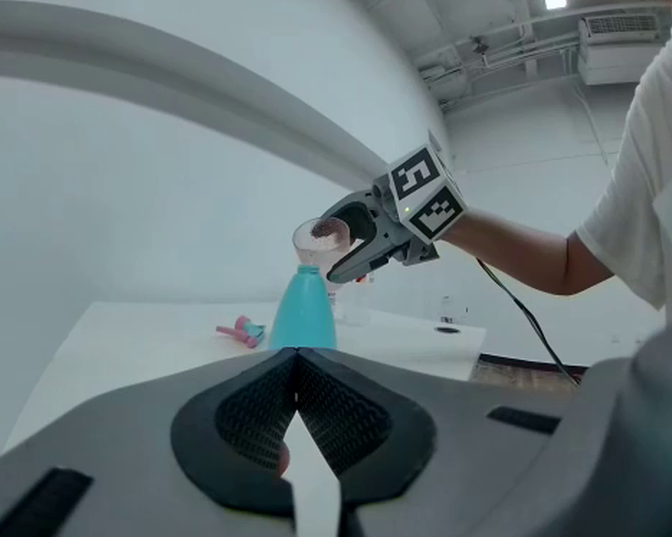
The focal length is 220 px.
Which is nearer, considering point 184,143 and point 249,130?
point 184,143

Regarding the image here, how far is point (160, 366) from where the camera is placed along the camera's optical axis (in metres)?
0.20

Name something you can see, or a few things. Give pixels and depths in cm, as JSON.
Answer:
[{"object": "cup", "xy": [324, 233], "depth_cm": 30.9}]

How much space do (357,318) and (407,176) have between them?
1.309 ft

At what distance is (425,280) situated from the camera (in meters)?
1.96

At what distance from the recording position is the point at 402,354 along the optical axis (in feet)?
1.25

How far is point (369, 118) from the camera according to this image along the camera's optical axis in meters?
0.98

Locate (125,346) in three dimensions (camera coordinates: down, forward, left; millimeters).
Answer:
(123, 217, 289)

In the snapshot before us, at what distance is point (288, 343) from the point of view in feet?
0.74

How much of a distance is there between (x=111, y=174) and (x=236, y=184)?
1.298ft

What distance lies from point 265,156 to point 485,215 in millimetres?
745

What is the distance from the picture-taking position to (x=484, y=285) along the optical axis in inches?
84.40

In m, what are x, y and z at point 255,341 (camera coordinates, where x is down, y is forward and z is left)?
(0.124, 0.336, 0.129)

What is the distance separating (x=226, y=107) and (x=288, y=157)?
1.040ft

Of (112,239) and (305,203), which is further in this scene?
(305,203)

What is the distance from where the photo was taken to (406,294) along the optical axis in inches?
66.39

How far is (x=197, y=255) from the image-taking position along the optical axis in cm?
57.7

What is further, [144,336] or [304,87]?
[304,87]
